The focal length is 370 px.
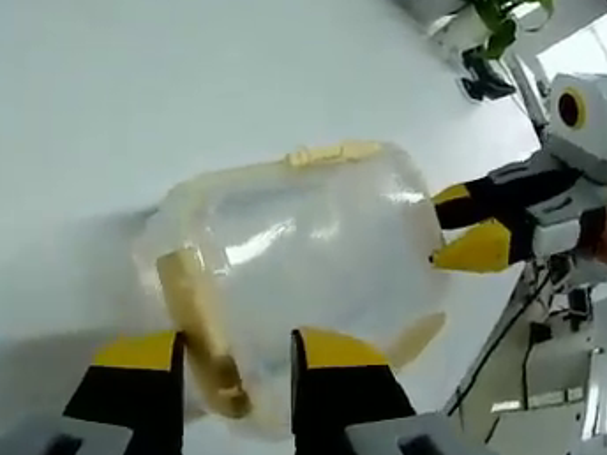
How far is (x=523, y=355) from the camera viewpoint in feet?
9.619

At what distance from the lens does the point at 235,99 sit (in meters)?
0.234

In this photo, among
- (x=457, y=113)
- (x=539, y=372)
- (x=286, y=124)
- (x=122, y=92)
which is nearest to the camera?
(x=122, y=92)

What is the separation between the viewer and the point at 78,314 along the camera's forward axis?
0.142 meters

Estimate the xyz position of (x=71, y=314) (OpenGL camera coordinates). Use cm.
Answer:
(-9.9, -4.3, -13.9)

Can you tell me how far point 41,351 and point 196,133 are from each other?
14.8cm

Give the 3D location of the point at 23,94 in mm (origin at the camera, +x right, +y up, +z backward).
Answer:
(-137, 60, -137)

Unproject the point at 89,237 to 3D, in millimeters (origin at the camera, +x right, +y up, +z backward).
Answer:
(-98, -8, -153)

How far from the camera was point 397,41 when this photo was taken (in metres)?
0.472

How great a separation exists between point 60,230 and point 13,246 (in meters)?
0.025

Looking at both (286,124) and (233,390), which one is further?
(286,124)

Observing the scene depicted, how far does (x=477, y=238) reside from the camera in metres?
0.198

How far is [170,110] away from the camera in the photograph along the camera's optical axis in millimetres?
198

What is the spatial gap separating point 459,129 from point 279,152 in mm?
406

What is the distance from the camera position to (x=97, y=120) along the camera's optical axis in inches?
6.49

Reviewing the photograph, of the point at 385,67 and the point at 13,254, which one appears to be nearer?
the point at 13,254

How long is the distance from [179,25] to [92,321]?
19.3 centimetres

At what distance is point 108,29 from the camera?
0.176 metres

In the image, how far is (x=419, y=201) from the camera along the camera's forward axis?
0.225 metres

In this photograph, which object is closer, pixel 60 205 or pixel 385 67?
pixel 60 205

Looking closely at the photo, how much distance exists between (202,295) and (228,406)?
0.132ft

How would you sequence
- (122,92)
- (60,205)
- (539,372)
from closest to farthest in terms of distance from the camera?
(60,205)
(122,92)
(539,372)

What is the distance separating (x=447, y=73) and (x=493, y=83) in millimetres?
229
